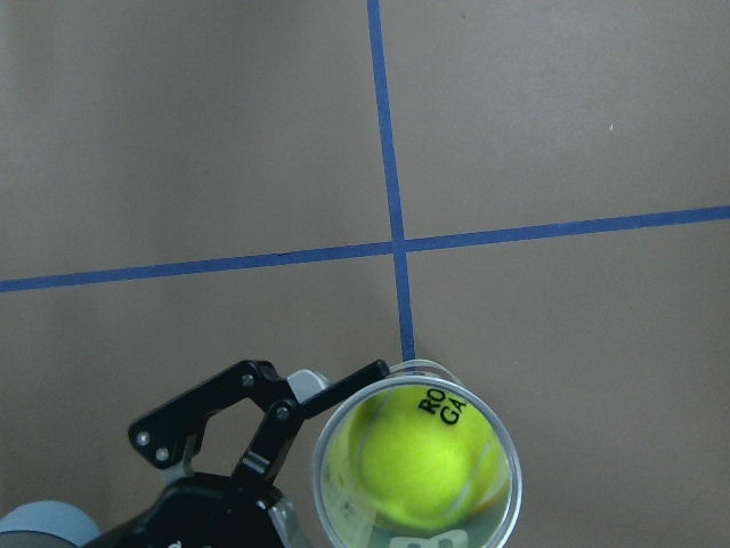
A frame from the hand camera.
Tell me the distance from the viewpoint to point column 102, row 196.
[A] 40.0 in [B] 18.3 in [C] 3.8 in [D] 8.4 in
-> B
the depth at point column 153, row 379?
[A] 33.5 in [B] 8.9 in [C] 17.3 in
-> C
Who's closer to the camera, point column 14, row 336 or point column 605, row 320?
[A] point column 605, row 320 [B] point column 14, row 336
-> A
